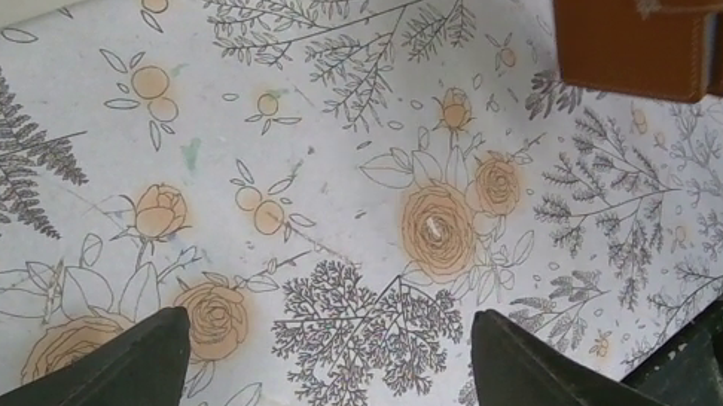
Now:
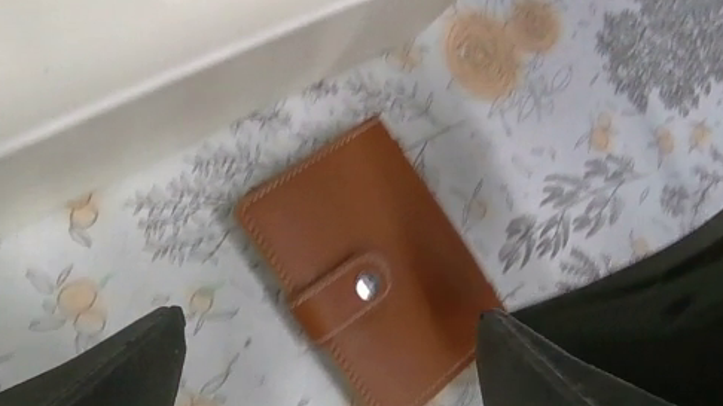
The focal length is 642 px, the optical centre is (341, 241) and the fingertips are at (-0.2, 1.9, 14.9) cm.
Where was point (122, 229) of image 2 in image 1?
[193, 21]
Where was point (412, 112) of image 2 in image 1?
out of view
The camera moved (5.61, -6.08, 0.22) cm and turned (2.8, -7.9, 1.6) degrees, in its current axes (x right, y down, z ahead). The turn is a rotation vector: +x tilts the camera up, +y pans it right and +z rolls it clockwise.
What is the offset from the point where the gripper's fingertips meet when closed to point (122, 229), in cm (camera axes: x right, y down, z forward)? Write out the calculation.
Match in image 1: (193, 21)
Lens distortion: small
Without the rotation = (193, 21) rotated by (-2.8, 7.9, -1.6) degrees = (280, 63)
Disparity in y = 63 - 229 = -166 px
Pixels from centre = 63 - 241 = -178 px
Depth = (focal length · move down - pixels from centre · move ahead) / disparity = (642 · (-6.08) - (-178) · 0.22) / (-166) = (-3903.36 - (-39.16)) / (-166) = -3864.2 / (-166) = 23.3 cm
Right of the camera = (x - centre x) · depth / focal length = (122 - 341) · 23.3 / 642 = -7.9 cm
Down from the camera = (y - centre y) · depth / focal length = (229 - 241) · 23.3 / 642 = -0.4 cm
From the fingertips = (right, down, depth) - fingertips = (-7.9, -0.4, 23.3) - (-0.2, 1.9, 14.9) = (-7.7, -2.3, 8.4) cm
Between the fingers? no
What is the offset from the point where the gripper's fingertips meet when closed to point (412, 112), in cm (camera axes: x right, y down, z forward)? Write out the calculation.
Match in image 1: out of view, so can't triangulate
Depth ≈ 28.8 cm
Right of the camera = (x - centre x) · depth / focal length = (412 - 341) · 28.8 / 642 = 3.2 cm
Down from the camera = (y - centre y) · depth / focal length = (112 - 241) · 28.8 / 642 = -5.8 cm
From the fingertips = (right, down, depth) - fingertips = (3.2, -5.8, 28.8) - (-0.2, 1.9, 14.9) = (3.4, -7.7, 13.9) cm
Between the fingers? no
